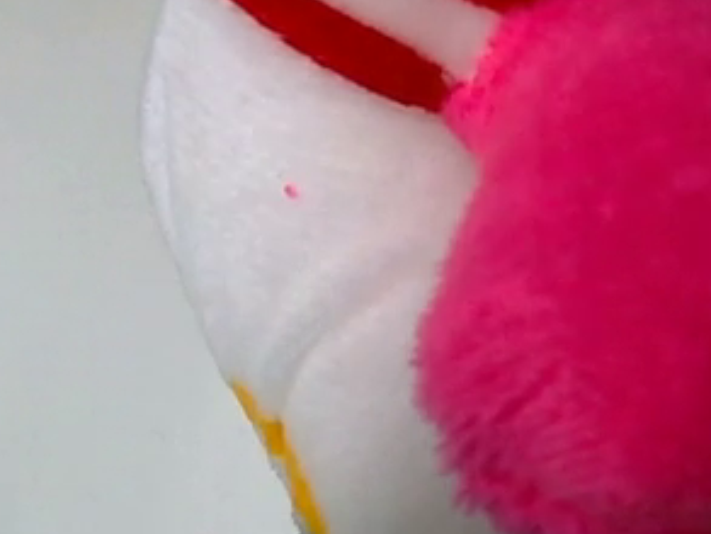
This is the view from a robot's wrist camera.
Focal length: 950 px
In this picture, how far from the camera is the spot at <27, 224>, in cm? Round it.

52 cm

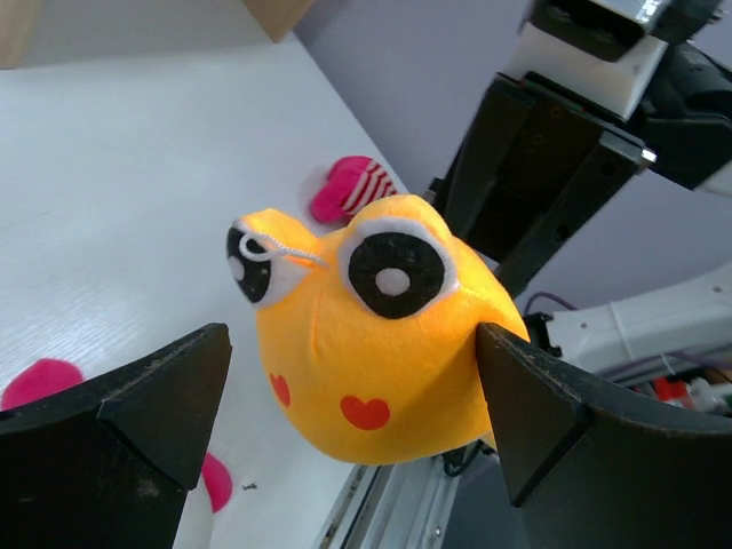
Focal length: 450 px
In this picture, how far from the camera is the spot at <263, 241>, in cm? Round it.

13 cm

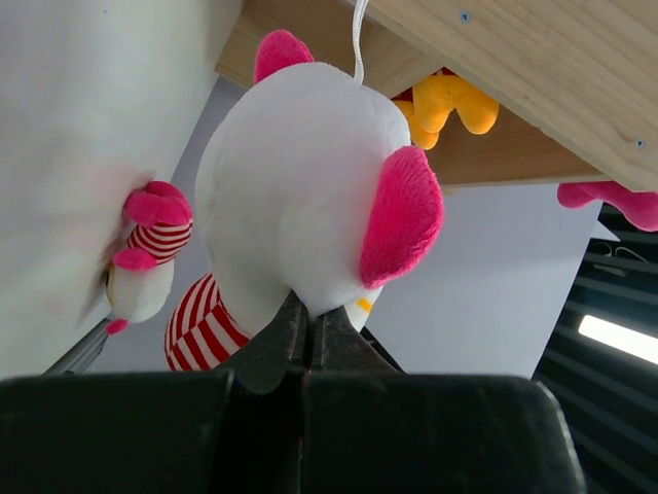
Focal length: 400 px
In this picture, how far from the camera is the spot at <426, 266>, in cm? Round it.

89 cm

